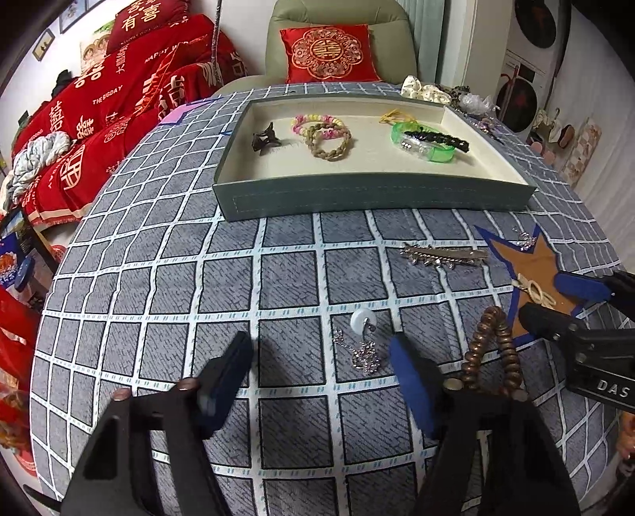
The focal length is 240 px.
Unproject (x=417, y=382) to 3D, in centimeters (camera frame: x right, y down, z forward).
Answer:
(3.4, 3.9, 7.5)

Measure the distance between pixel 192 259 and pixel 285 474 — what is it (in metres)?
0.143

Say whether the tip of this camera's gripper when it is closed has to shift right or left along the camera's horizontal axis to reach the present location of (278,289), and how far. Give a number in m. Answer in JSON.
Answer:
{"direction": "left", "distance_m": 0.024}

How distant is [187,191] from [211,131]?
5.80 inches

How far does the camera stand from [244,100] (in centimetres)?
36.8

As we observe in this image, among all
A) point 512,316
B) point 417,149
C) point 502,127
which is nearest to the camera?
point 512,316

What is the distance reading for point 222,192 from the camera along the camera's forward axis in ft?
0.490

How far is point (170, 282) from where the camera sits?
0.468ft

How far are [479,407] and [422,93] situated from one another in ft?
1.578

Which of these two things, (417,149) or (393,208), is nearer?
(393,208)

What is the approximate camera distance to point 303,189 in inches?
6.12

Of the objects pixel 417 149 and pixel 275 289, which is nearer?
pixel 275 289

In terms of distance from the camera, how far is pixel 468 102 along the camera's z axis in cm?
33.4

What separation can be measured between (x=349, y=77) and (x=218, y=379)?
3.661 feet

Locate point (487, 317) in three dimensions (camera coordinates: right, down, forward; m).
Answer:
(0.091, 0.025, 0.109)

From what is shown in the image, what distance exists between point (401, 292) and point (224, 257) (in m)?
0.113

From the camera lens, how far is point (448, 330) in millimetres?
124

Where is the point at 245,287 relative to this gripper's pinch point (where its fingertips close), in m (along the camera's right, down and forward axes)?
(-0.045, -0.025, 0.010)

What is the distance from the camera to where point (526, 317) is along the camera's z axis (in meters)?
0.121

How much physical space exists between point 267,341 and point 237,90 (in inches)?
33.25

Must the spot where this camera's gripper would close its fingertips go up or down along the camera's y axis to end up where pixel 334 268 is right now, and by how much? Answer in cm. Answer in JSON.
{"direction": "up", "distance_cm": 3.6}

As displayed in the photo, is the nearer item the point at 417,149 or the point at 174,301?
the point at 174,301

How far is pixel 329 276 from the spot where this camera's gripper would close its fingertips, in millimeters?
35

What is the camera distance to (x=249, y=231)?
6.52 inches

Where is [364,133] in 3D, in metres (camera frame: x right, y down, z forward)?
(0.052, -0.161, 0.250)

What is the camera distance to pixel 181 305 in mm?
134

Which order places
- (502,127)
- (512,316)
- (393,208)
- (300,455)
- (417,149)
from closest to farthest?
(300,455) < (512,316) < (393,208) < (417,149) < (502,127)
